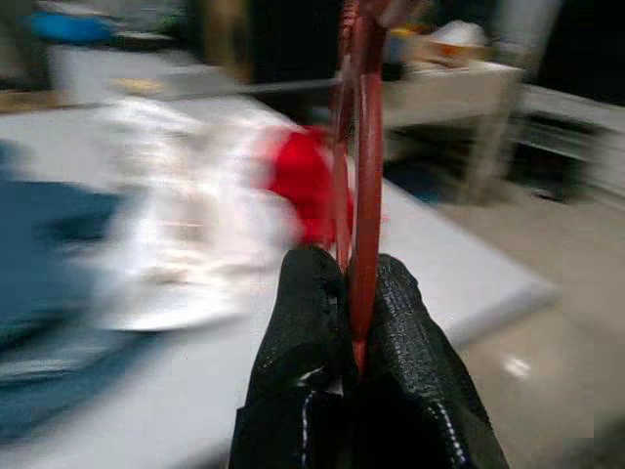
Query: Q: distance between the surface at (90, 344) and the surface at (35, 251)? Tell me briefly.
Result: Best guess: 3.4 inches.
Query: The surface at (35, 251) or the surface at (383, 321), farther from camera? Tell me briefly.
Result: The surface at (35, 251), I'd say.
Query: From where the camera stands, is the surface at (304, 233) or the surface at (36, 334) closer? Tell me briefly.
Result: Looks like the surface at (36, 334).
